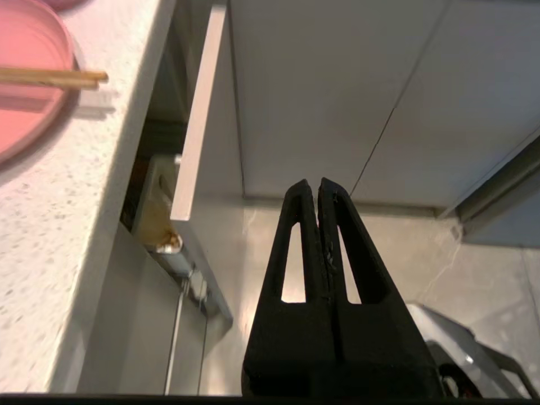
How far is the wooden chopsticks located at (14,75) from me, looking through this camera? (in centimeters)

29.9 centimetres

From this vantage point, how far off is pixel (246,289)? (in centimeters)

107.1 centimetres

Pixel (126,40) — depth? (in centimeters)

37.4 centimetres

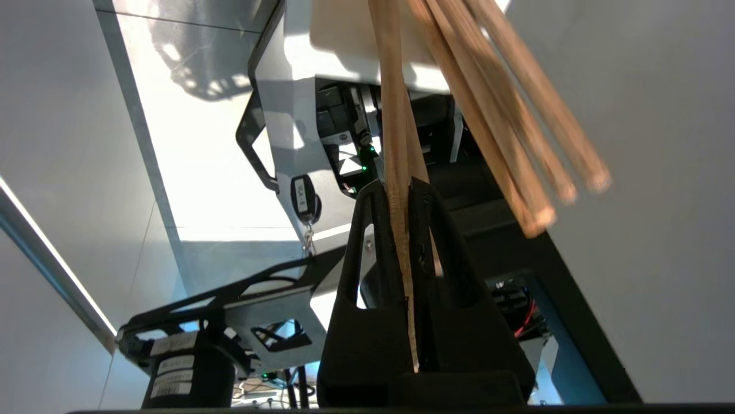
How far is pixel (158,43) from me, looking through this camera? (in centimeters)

67.6 centimetres

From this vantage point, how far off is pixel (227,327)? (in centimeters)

40.4 centimetres

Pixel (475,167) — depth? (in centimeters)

46.0 centimetres

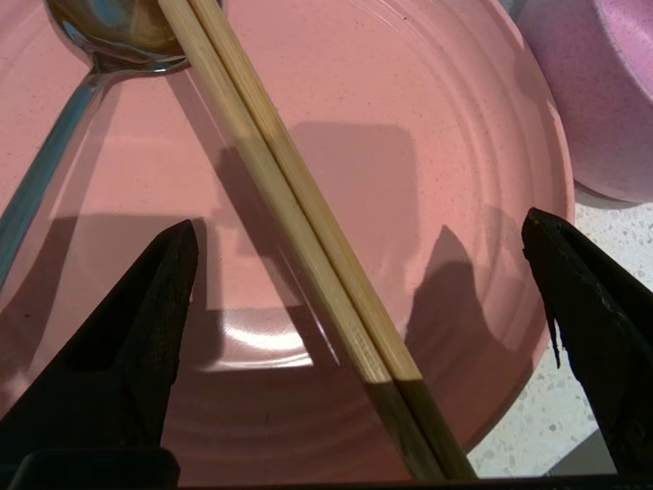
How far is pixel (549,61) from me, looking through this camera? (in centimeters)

16.2 centimetres

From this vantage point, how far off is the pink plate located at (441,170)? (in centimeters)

17.1 centimetres

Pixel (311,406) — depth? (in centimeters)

14.3 centimetres

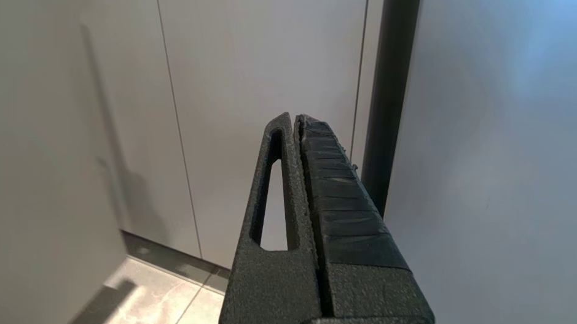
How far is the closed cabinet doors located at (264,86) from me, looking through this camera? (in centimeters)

58.0 centimetres

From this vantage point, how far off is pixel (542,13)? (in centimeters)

34.4 centimetres

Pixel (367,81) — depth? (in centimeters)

52.3 centimetres

